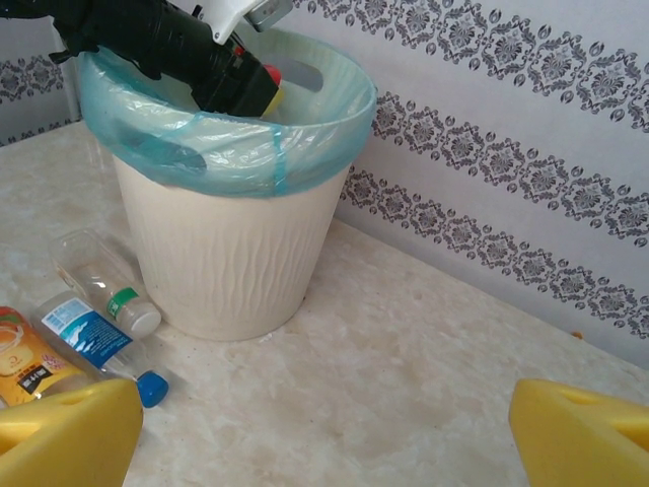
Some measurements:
To hide the blue-capped bottle @ (95, 339), which half of the photo should you cover, the left or right? Answer: Left
Suppose the image is mirrored so that its left and right trade places. Is the blue cap @ (152, 386) then on the right or left side? Answer: Right
If the two vertical halves of the frame changed places, would the blue cap @ (152, 386) be found to the right of the centre line? Answer: Yes
